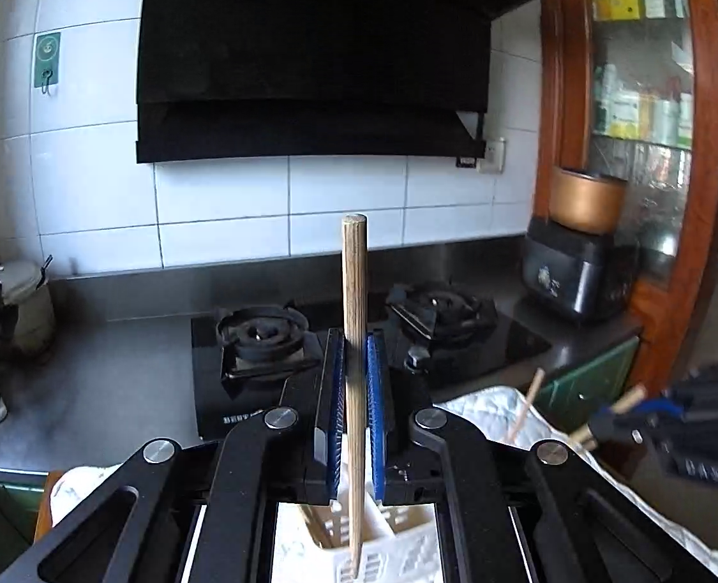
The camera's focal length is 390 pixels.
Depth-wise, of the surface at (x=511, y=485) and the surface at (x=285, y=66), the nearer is the surface at (x=511, y=485).
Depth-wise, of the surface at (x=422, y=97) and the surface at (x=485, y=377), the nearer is the surface at (x=485, y=377).
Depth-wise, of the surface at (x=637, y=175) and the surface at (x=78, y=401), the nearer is the surface at (x=78, y=401).
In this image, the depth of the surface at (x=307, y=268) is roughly 1016 millimeters.
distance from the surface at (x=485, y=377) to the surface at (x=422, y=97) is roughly 675 millimeters
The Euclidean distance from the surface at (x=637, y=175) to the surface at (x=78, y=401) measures 1506 millimeters.
